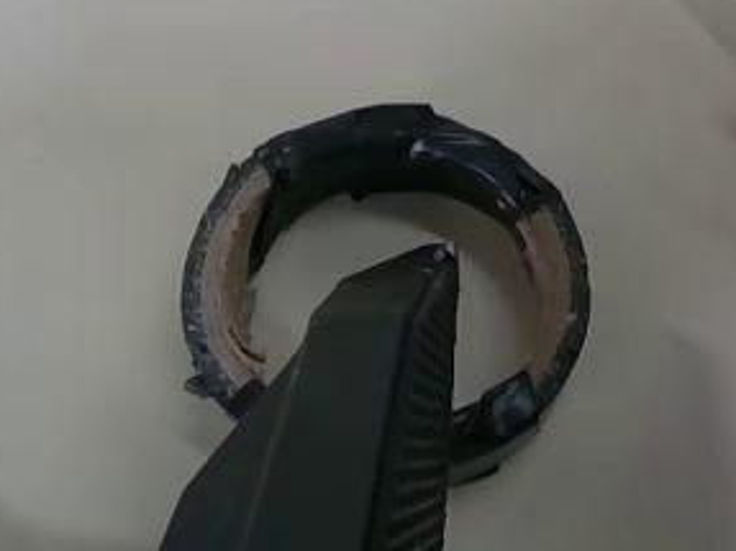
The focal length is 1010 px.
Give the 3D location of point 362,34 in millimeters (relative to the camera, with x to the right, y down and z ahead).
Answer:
(-1, -30, 123)

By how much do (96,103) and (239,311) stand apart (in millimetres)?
33

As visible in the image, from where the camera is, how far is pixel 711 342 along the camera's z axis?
0.107 metres

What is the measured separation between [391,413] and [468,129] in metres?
0.047

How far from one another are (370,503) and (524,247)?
1.92 inches

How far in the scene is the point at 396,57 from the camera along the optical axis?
0.121 meters

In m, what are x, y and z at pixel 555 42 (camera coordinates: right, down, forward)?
(0.023, -0.029, 0.122)

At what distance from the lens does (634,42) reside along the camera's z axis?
0.121 m

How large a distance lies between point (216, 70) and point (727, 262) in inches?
2.51

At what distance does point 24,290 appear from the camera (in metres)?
0.114

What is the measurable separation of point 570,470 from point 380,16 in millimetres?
60

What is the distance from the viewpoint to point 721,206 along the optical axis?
11.4cm

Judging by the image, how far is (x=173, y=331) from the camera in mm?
111

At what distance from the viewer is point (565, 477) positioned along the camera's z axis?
0.100 metres

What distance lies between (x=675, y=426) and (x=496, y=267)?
26mm

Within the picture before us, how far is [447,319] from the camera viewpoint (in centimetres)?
8.9

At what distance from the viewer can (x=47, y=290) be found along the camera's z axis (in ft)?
0.372

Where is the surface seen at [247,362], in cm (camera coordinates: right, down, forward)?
(-1.1, 0.8, 10.0)
